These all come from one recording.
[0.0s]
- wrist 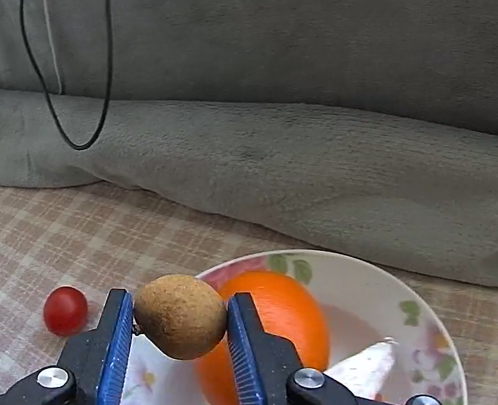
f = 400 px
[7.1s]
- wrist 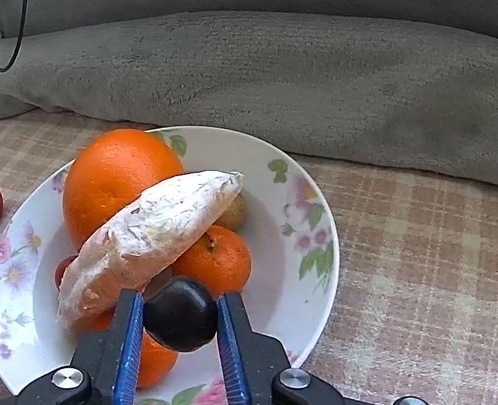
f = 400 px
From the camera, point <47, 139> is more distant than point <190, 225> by 16.2 cm.
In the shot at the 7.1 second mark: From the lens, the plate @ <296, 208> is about 19.7 cm away.
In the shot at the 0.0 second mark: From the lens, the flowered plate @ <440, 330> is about 17.9 cm away.
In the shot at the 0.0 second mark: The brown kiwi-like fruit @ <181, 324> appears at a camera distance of 11.2 cm.
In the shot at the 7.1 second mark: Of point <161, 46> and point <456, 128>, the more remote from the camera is point <161, 46>.
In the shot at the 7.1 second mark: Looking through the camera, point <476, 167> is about 22.0 cm away.
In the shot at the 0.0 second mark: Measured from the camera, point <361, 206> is 24.1 cm away.
